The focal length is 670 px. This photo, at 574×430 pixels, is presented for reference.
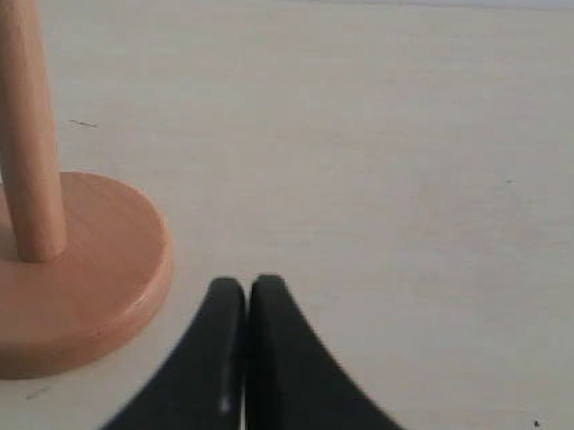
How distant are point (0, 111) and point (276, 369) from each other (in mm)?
232

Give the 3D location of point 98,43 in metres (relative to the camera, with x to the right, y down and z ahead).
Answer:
(-0.163, -0.147, 0.559)

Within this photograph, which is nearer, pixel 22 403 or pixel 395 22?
pixel 22 403

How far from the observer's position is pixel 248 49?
0.566 metres

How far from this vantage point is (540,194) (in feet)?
1.435

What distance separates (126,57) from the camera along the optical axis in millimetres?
543

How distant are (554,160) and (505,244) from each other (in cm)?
10.4

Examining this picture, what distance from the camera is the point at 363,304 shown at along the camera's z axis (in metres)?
0.356

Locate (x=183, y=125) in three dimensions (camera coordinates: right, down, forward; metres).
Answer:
(-0.074, -0.064, 0.472)

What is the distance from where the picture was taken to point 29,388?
305 millimetres

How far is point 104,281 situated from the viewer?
0.330 metres

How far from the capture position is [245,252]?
1.244 feet

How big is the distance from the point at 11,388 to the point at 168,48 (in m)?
0.339

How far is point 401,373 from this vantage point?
32.6cm

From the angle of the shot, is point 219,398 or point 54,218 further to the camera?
point 54,218

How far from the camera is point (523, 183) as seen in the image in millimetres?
445

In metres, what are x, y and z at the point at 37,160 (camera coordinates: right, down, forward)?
(-0.113, -0.025, 0.298)

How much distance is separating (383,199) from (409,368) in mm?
124

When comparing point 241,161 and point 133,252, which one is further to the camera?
point 241,161

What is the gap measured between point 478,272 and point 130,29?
37.5cm

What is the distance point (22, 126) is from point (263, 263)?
0.151 meters

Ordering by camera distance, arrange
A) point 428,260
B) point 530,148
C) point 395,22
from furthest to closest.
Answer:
point 395,22 → point 530,148 → point 428,260

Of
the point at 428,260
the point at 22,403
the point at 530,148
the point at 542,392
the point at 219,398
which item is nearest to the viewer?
the point at 219,398
